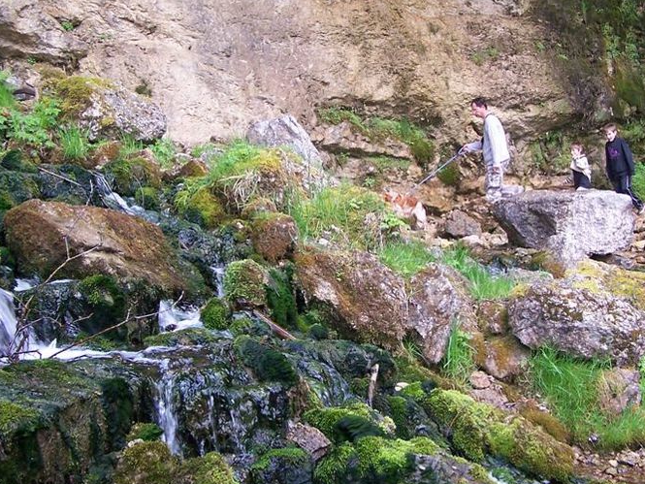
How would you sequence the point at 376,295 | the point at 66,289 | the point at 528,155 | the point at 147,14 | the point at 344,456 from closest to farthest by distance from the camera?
1. the point at 344,456
2. the point at 66,289
3. the point at 376,295
4. the point at 147,14
5. the point at 528,155

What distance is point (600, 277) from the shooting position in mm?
7157

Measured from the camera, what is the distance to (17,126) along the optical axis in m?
8.48

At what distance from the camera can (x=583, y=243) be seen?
32.5 ft

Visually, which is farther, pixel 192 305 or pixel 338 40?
pixel 338 40

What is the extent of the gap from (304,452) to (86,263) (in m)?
2.07

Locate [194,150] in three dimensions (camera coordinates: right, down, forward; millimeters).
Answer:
(-1426, -1018, 9943)

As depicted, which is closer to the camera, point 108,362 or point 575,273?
point 108,362

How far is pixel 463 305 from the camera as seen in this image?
23.1 feet

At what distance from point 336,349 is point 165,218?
7.71 ft

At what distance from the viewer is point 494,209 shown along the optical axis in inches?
421

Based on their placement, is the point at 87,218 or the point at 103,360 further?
the point at 87,218

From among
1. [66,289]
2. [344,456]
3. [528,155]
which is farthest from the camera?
[528,155]

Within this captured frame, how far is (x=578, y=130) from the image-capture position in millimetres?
14448

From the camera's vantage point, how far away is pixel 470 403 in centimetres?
574

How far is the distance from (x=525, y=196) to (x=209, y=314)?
565 cm

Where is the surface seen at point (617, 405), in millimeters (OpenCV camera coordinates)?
(2091, 1161, 6317)

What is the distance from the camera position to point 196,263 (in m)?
6.51

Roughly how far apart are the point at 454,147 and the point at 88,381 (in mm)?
10611

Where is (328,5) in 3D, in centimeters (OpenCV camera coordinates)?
(9, -366, 1363)

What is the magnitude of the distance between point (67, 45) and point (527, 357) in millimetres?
7330

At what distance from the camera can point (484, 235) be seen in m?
11.8

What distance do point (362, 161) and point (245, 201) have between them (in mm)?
5993
